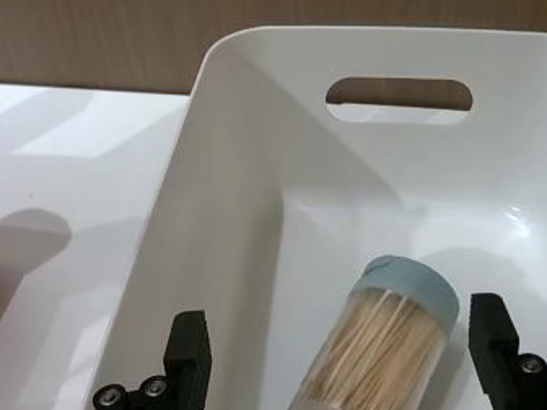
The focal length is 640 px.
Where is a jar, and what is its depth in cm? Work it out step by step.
Pixel: (378, 373)
Endpoints: (327, 337), (426, 386)
Apparent size = √((426 − 327)² + (386 − 337)²) = 110 px
Actual size ≈ 4.6 cm
Distance from the camera = focal length × actual size ÷ apparent size = 640 × 4.6 ÷ 110 = 26.8 cm
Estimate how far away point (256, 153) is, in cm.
36.0
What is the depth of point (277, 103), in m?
0.348
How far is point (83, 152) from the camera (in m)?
0.435
